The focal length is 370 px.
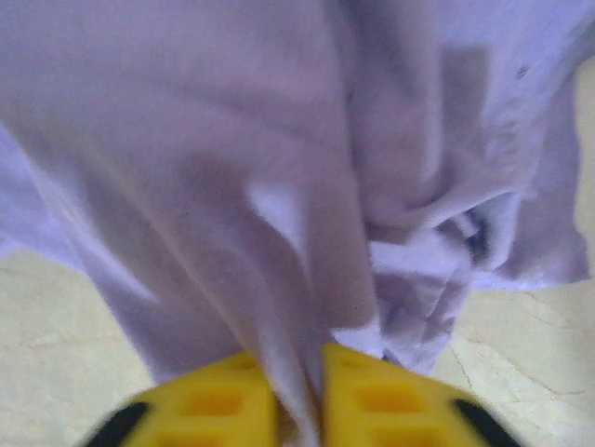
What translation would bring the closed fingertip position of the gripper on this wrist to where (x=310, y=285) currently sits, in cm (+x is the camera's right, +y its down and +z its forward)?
(0.3, -1.9, 0.5)

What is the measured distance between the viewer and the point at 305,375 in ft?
0.26

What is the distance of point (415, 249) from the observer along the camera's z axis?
0.363 feet

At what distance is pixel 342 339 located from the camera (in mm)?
102

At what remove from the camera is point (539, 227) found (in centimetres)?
12.6

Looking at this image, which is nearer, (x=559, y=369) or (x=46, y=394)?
(x=559, y=369)

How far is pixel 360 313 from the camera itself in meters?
0.10

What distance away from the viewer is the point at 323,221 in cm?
9.8

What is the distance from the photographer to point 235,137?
0.316 ft

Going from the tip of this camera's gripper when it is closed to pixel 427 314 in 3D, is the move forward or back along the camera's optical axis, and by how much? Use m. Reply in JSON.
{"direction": "forward", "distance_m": 0.029}

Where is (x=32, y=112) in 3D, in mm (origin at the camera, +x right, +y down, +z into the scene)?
(-75, -32, 104)

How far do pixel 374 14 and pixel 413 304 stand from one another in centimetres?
8.7

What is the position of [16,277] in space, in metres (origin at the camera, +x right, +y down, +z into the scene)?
(-0.118, 0.023, 0.155)

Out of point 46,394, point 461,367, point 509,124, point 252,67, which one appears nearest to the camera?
point 252,67

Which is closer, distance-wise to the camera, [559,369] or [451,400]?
[451,400]

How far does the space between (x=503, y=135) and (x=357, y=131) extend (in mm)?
50

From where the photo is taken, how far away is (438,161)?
0.10m

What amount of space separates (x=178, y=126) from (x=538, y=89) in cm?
11.3

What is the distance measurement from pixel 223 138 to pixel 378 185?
4.6 cm

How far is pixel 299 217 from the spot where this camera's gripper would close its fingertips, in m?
0.04

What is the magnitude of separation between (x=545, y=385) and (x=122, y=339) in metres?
0.17

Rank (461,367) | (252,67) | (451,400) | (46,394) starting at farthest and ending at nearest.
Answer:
(46,394)
(461,367)
(252,67)
(451,400)

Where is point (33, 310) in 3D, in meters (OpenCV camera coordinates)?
(-0.111, 0.037, 0.154)

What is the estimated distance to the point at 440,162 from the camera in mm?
105

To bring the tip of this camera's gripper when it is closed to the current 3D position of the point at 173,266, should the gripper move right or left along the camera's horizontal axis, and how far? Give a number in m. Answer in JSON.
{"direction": "left", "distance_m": 0.033}

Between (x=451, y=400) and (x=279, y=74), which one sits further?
(x=279, y=74)
